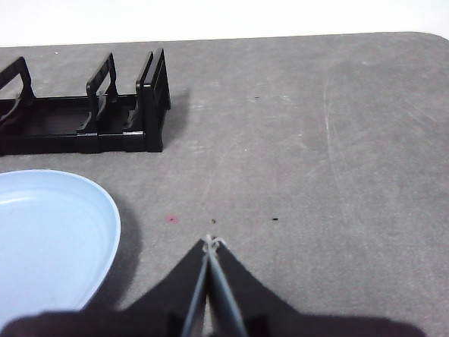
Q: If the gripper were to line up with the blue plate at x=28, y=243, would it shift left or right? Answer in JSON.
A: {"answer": "left"}
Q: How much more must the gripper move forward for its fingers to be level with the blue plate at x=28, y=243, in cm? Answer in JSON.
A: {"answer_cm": 12.9}
